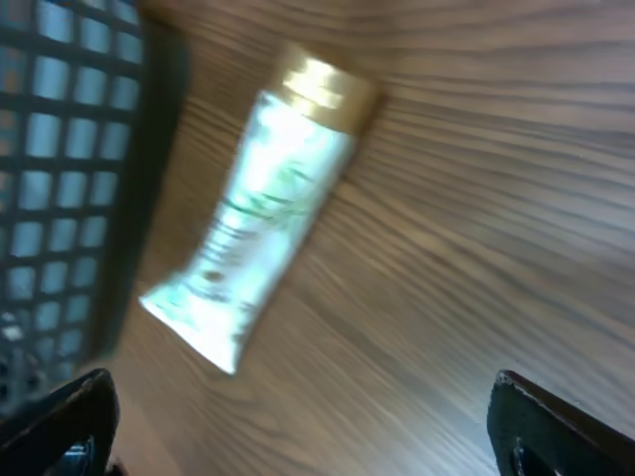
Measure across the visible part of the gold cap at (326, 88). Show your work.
Physical size ~ 4.9 cm
Opposite edges: (278, 62), (370, 112)
Apparent size = sqrt((370 - 278)**2 + (112 - 62)**2) = 105 px
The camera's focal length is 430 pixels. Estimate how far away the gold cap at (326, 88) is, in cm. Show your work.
Distance from the camera = focal length * physical size / apparent size = 430 * 4.9 / 105 = 20.1 cm
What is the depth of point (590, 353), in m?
0.166
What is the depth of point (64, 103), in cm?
25.3
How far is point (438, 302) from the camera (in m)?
0.204
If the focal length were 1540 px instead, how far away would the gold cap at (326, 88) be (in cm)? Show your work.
Distance from the camera = focal length * physical size / apparent size = 1540 * 4.9 / 105 = 71.9 cm
